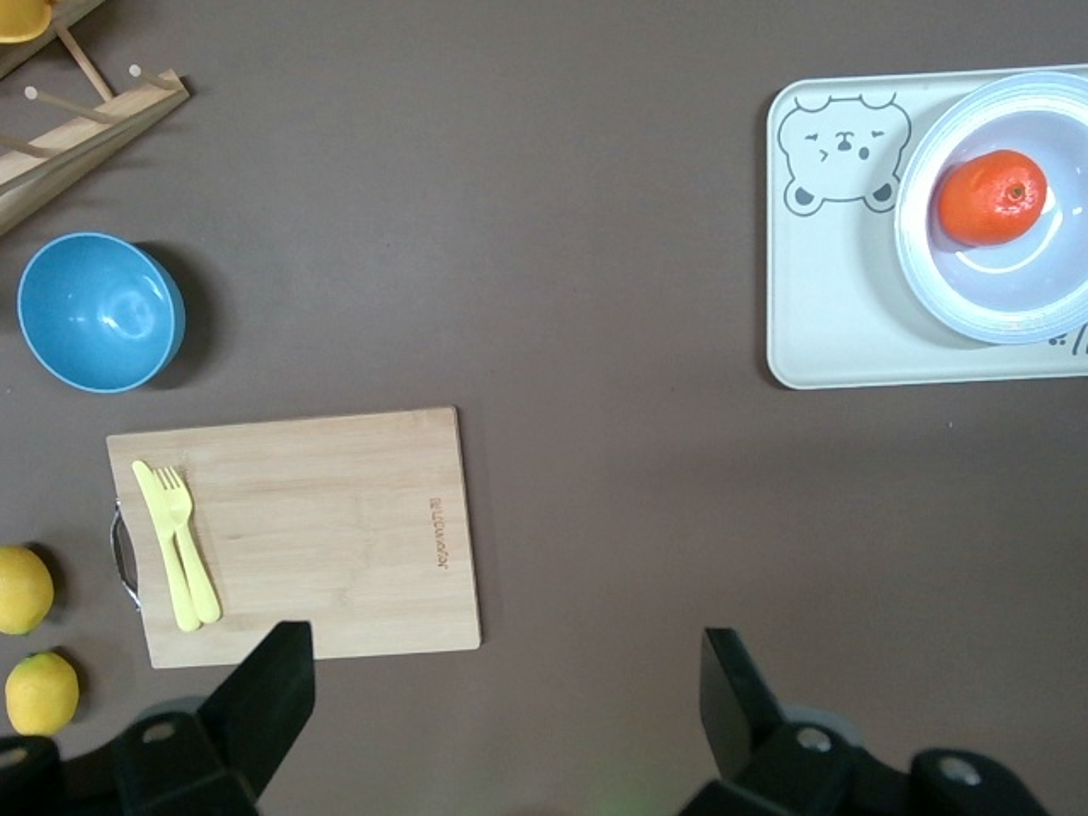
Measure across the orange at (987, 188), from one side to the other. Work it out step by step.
Actual span ≈ 7.2 cm
Opposite edges: (973, 160), (1012, 238)
Span in the image = √((1012 − 973)² + (238 − 160)²) = 87 px
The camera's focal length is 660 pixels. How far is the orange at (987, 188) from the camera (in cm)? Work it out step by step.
Distance = focal length × actual span / span in the image = 660 × 7.2 / 87 = 54.6 cm
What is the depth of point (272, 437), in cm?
61.0
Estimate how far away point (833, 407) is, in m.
0.61
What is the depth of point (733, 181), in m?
0.58
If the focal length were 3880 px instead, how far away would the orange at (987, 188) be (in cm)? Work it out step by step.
Distance = focal length × actual span / span in the image = 3880 × 7.2 / 87 = 321.1 cm
